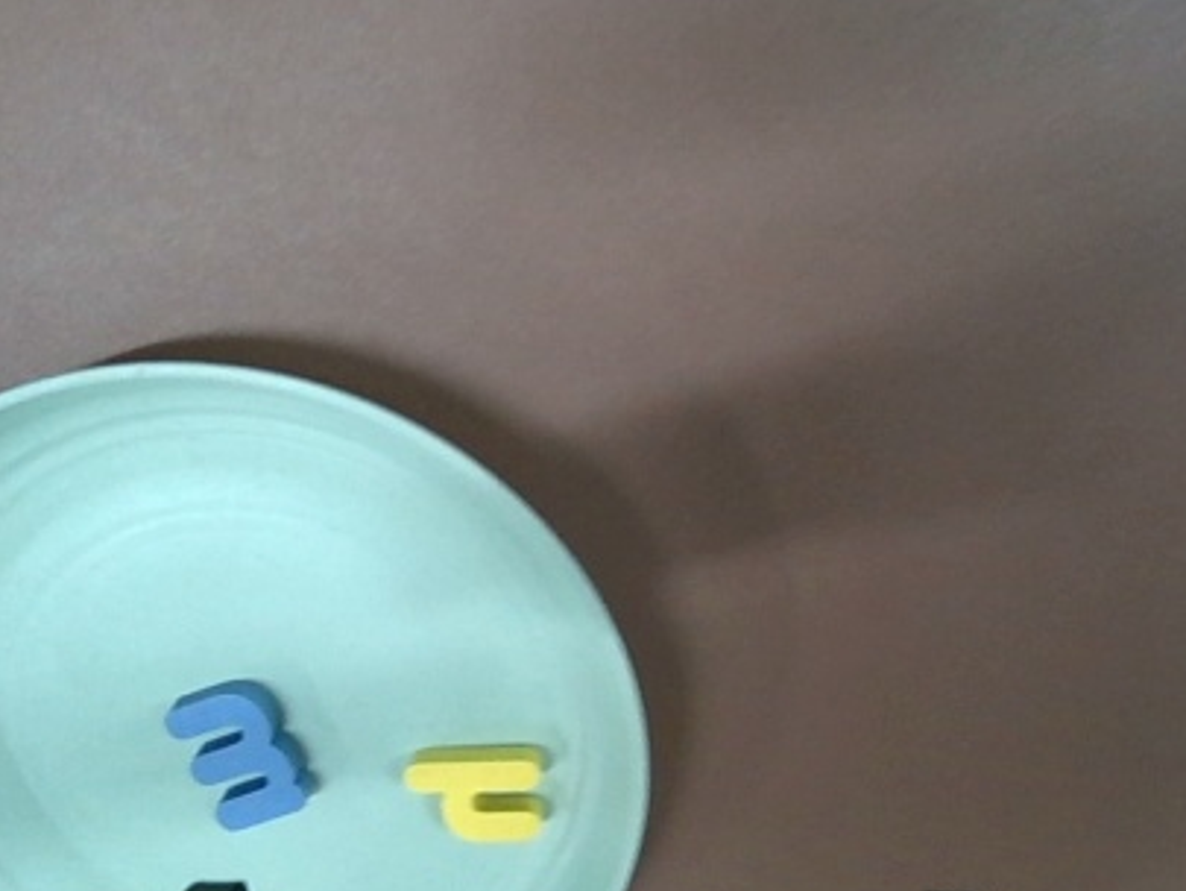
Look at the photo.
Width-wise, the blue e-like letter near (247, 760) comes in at 2.5cm.
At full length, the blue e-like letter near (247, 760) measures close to 3.7cm.
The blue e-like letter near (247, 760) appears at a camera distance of 28.1cm.
